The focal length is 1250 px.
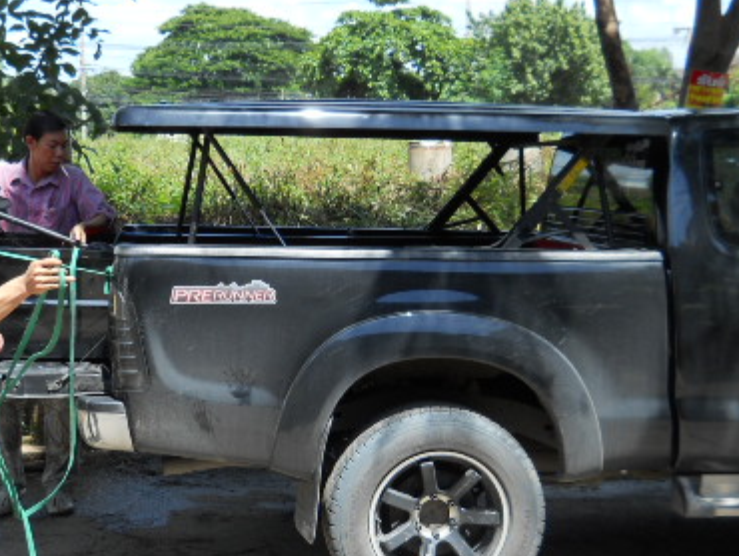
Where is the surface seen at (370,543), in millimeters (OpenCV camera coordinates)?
(5, 1000, 4690)

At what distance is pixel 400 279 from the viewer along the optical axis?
470 cm

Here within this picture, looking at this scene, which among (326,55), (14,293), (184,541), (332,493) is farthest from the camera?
(326,55)

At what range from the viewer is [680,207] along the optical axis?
4965 mm

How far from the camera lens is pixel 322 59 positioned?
59.3m

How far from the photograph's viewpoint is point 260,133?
5.12 m

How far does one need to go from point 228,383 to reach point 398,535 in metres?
0.87

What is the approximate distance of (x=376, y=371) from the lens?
4.80 m

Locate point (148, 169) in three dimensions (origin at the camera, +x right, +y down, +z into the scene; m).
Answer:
(-2.54, -1.26, 14.32)

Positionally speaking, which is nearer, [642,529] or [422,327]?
[422,327]

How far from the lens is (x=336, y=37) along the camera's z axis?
58.5 metres

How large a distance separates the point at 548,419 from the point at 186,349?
4.87ft

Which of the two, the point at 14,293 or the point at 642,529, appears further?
the point at 642,529

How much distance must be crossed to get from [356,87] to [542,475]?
178ft

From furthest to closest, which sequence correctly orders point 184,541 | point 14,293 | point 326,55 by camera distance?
point 326,55 → point 184,541 → point 14,293

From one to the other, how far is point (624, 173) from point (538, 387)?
107 centimetres

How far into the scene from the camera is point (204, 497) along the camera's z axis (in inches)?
254

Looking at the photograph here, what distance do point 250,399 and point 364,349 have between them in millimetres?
472

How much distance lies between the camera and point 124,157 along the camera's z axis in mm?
14396

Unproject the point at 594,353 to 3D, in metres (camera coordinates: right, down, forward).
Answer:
(0.85, 0.29, 4.83)

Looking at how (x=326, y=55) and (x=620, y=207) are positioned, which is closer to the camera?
(x=620, y=207)

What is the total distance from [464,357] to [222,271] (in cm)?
96

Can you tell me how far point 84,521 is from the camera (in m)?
5.97
